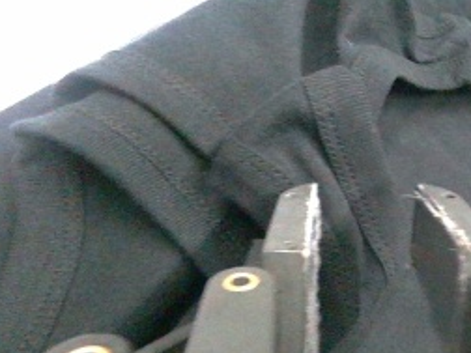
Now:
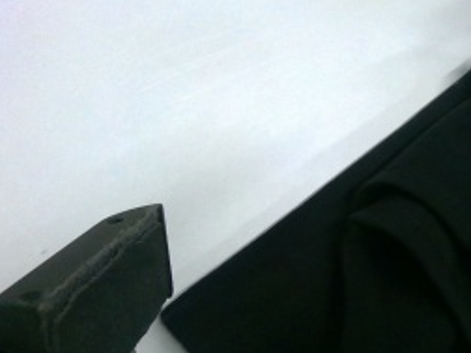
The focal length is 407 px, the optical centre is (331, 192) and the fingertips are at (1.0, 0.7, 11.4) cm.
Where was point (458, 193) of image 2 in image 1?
[198, 82]
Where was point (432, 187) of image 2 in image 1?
[153, 76]
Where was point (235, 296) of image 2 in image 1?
out of view
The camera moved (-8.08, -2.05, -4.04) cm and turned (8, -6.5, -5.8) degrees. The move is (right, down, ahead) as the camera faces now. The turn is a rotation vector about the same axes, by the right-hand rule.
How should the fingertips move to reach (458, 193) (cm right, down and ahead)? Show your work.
Match in image 1: (198, 82)
Lens distortion: small
With the camera's turn undone = (198, 82) rotated by (-8, 6.5, 5.8) degrees = (259, 134)
Shift in x = 259 - 458 = -199 px
Pixels from centre = 259 - 331 = -72 px
Depth = (focal length * move right - pixels from centre * move ahead) / shift = (407 * (-8.08) - (-72) * (-4.04)) / (-199) = (-3288.56 - 290.88) / (-199) = -3579.44 / (-199) = 18.0 cm
Right of the camera = (x - centre x) * depth / focal length = (458 - 331) * 18.0 / 407 = 5.6 cm
Down from the camera = (y - centre y) * depth / focal length = (193 - 192) * 18.0 / 407 = 0.0 cm
From the fingertips = (right, down, depth) - fingertips = (5.6, 0.0, 18.0) - (1.0, 0.7, 11.4) = (4.6, -0.7, 6.6) cm
Between the fingers? no
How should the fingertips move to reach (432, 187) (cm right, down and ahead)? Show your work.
Match in image 1: (153, 76)
Lens distortion: small
With the camera's turn undone = (153, 76) rotated by (-8, 6.5, 5.8) degrees = (219, 125)
Shift in x = 219 - 432 = -213 px
Pixels from centre = 219 - 331 = -112 px
Depth = (focal length * move right - pixels from centre * move ahead) / shift = (407 * (-8.08) - (-112) * (-4.04)) / (-213) = (-3288.56 - 452.48) / (-213) = -3741.04 / (-213) = 17.6 cm
Right of the camera = (x - centre x) * depth / focal length = (432 - 331) * 17.6 / 407 = 4.4 cm
Down from the camera = (y - centre y) * depth / focal length = (187 - 192) * 17.6 / 407 = -0.2 cm
From the fingertips = (right, down, depth) - fingertips = (4.4, -0.2, 17.6) - (1.0, 0.7, 11.4) = (3.4, -0.9, 6.2) cm
Between the fingers? no
